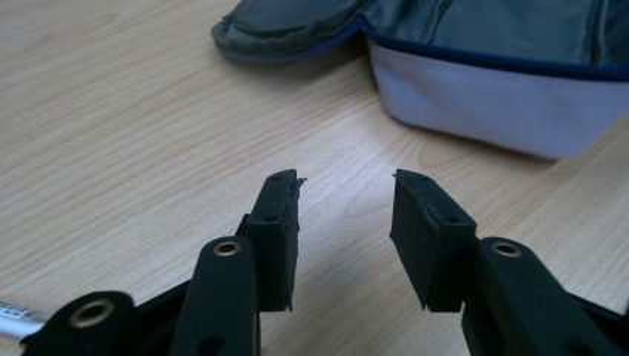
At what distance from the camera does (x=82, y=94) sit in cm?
18.4

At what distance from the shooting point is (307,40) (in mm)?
172

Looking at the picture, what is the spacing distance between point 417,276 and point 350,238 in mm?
53

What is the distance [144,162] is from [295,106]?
0.268 ft

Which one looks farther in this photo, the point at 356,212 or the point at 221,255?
the point at 356,212

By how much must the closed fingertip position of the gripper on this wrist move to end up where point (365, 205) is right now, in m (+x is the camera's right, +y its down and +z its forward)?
(0.013, 0.005, 0.029)

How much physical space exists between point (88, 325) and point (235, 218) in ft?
0.28

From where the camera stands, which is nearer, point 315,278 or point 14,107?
point 315,278

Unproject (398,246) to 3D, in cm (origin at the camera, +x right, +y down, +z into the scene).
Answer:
(2.5, 2.1, 9.7)

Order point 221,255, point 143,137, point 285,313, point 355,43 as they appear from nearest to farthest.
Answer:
1. point 221,255
2. point 285,313
3. point 143,137
4. point 355,43

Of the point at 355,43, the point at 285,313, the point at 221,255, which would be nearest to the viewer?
the point at 221,255

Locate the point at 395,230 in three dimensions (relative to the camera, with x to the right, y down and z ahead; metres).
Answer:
(0.025, 0.016, 0.100)

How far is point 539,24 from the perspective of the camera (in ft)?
0.64

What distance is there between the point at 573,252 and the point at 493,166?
0.05 metres

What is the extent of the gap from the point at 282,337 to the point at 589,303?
0.09 meters

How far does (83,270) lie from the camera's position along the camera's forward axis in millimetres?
127

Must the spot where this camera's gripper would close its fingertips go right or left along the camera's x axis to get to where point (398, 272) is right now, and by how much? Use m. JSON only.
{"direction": "right", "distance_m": 0.023}

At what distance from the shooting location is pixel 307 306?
4.69 inches

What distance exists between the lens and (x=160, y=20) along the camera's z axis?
22.5cm

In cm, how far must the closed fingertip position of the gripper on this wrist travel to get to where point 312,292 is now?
3.8

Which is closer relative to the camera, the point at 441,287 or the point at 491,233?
the point at 441,287

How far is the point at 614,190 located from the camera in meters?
0.14

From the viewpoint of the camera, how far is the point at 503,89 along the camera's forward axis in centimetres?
13.7

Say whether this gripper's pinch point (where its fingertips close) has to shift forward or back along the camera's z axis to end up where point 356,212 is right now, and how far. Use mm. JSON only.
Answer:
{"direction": "forward", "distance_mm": 26}

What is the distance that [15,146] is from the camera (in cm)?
16.3

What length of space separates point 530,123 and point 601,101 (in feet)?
0.08

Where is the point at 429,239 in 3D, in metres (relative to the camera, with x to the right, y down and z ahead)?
(0.027, 0.014, 0.075)
